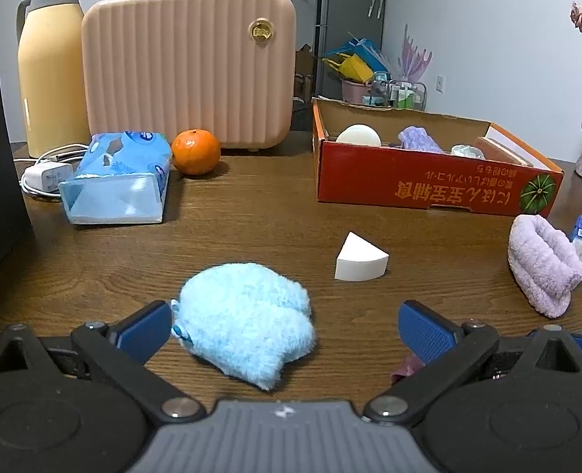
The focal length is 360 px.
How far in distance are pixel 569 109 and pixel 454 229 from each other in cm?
94.7

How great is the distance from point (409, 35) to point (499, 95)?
1204 mm

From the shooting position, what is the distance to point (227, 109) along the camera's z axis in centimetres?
45.9

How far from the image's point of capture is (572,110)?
819 mm

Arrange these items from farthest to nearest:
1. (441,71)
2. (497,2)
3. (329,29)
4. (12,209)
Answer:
(329,29)
(441,71)
(497,2)
(12,209)

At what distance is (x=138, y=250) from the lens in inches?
11.85

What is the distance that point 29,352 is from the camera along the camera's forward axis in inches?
2.74

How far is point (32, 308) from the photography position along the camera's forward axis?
225mm

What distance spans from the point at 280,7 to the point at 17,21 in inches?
18.72

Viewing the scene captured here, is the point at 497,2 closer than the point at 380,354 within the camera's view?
No

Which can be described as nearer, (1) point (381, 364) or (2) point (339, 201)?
(1) point (381, 364)

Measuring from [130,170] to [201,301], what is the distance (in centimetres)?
17.6

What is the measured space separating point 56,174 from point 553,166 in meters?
0.645

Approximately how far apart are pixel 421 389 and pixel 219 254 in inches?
10.08

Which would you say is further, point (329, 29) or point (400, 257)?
point (329, 29)

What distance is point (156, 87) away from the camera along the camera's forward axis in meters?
0.431

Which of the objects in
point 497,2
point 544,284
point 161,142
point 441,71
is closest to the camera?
point 544,284

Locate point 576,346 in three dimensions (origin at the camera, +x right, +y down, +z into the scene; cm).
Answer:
(8.4, 3.4, 7.6)

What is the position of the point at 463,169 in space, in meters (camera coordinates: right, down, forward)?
(0.195, -0.073, 0.364)

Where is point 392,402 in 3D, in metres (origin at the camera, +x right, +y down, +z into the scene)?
(0.020, 0.033, 0.063)

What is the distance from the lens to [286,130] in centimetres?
49.4

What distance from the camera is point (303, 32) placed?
4141 mm

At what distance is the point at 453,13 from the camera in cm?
148.5
